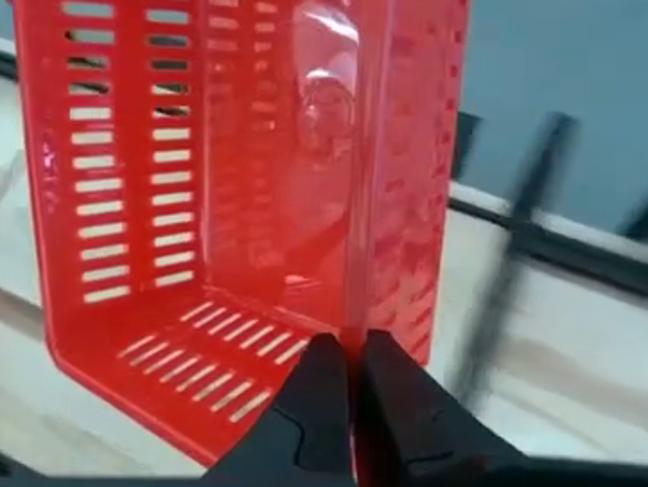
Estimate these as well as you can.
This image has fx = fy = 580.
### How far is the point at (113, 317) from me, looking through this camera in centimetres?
17.9 centimeters.

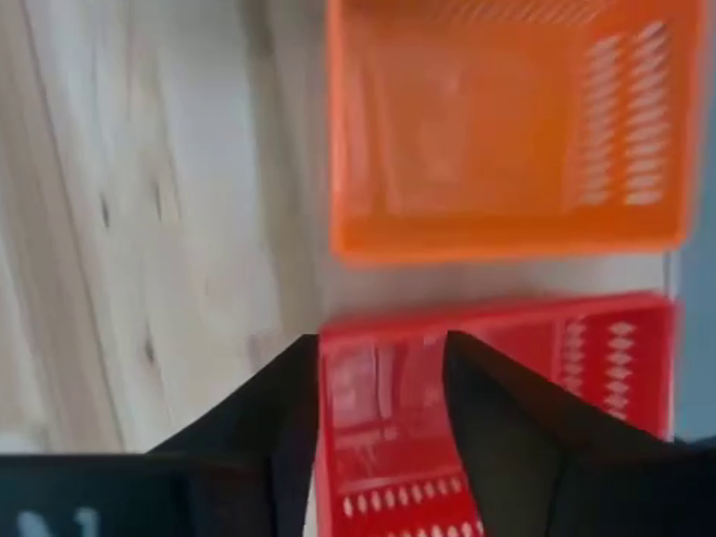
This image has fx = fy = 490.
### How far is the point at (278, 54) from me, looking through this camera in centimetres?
25.2 centimeters.

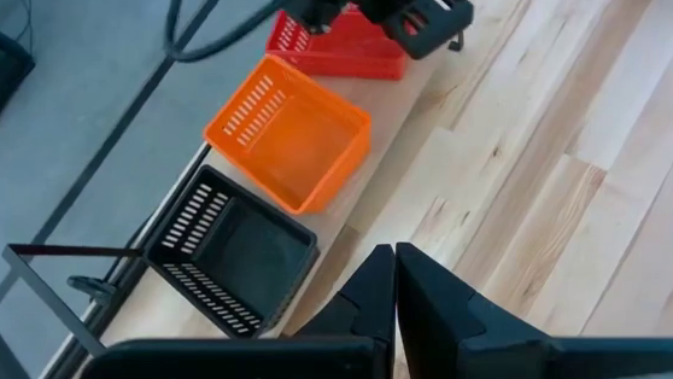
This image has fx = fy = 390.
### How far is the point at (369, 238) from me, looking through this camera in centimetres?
42.7 centimeters.

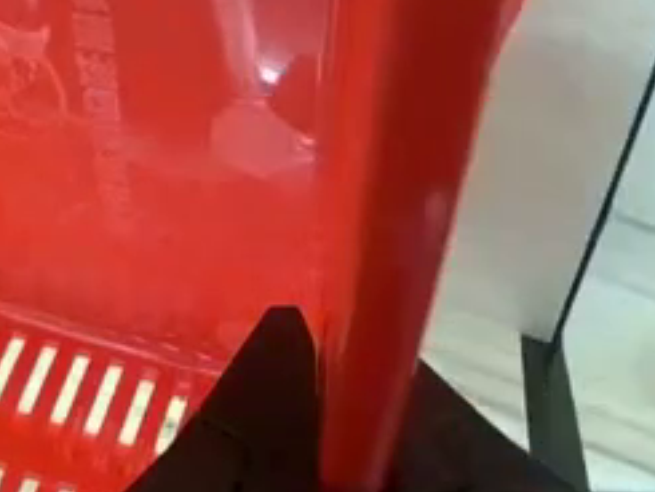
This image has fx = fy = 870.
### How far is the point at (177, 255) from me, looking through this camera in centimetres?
17.6 centimeters.

